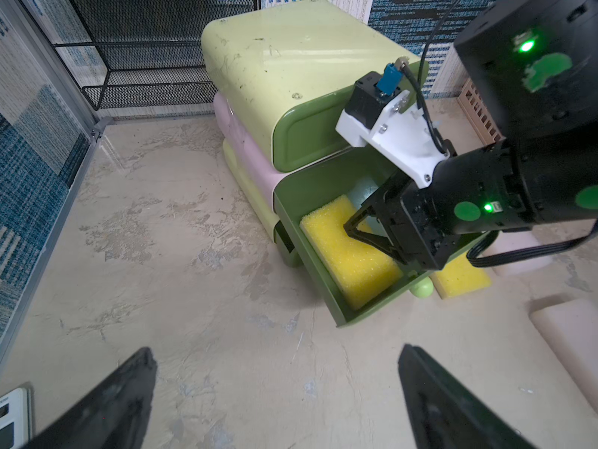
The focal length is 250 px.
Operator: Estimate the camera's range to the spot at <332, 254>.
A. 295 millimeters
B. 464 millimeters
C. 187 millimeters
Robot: A
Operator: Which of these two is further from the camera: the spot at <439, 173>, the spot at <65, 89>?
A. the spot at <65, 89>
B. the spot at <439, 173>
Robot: A
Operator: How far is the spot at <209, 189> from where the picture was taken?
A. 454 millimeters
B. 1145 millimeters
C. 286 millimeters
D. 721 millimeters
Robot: A
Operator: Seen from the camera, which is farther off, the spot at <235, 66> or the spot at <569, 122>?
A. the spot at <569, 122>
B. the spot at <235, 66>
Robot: B
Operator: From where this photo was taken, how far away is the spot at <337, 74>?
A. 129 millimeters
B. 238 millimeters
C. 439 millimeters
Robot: B
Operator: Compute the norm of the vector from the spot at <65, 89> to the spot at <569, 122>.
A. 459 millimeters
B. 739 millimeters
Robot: B
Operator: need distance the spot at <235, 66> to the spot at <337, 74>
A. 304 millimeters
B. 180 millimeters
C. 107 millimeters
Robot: C
